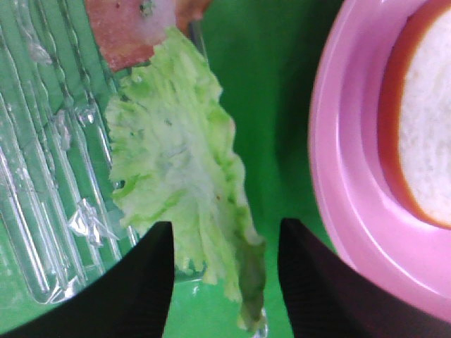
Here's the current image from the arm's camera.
If this photo were rotated 180 degrees, which side would the plate at <397, 250> be on, right or left?
=> Left.
If the plate at <397, 250> were slid sideways to the farther side edge of the photo, which edge would it reach, left or right?
=> Left.
